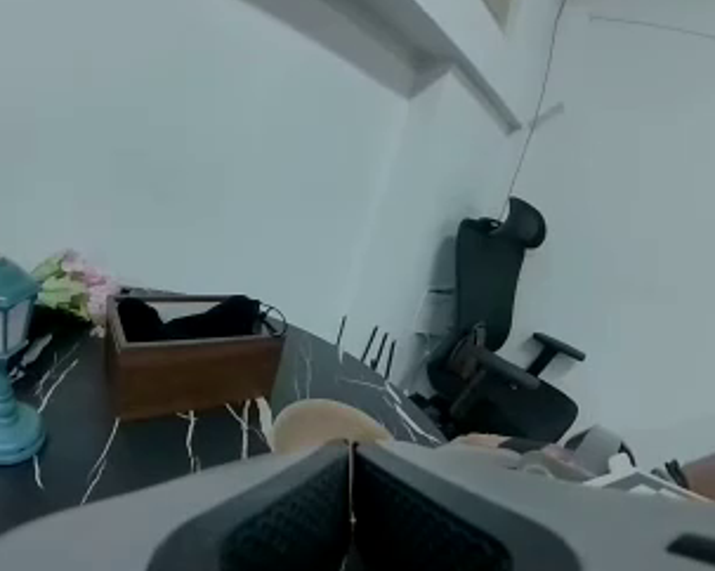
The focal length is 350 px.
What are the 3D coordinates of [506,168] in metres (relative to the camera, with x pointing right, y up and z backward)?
(0.657, 0.509, -1.463)

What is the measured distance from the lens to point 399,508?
0.079 meters

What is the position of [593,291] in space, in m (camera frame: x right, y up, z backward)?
(0.971, -0.031, -1.329)

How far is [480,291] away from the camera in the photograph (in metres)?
1.332

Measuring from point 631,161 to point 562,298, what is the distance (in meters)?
0.636

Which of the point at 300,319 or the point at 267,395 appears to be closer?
the point at 267,395

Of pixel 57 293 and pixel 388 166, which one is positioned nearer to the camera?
pixel 57 293

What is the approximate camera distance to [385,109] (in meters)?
0.965

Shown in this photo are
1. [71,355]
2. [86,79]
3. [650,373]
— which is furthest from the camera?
[650,373]

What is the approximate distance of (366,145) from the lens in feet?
3.178

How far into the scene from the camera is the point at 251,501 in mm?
66

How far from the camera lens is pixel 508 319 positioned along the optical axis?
1485 millimetres

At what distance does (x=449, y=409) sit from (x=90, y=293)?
119.9cm

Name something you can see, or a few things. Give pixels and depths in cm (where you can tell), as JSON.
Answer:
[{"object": "blue lantern", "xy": [1, 357]}, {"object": "office chair", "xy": [487, 277], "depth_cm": 135.0}, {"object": "brown wooden box", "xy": [192, 352], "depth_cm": 36.0}, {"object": "bowl", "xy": [319, 423]}]

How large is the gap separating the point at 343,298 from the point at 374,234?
0.761 feet

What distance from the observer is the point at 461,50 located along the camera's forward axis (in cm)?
87.4

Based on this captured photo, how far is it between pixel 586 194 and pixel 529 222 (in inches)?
12.08

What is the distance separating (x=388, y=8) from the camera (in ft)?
2.423
